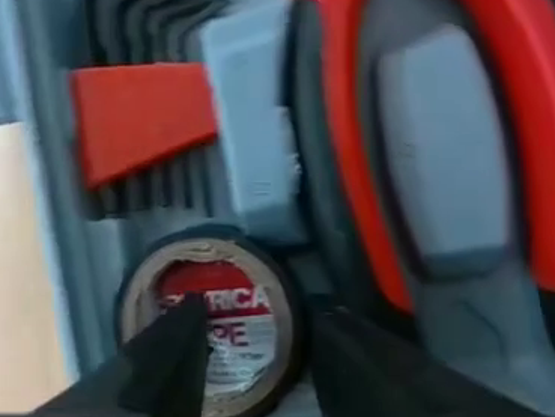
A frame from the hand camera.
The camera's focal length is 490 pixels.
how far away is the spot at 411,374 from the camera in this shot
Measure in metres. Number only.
0.070

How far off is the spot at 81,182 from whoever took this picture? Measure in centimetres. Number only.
9.7

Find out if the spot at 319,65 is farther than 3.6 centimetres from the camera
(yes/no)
Yes.

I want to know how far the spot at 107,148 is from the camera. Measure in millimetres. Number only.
96

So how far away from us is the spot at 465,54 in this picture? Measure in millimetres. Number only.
83

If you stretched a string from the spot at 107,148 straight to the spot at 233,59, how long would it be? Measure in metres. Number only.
0.031

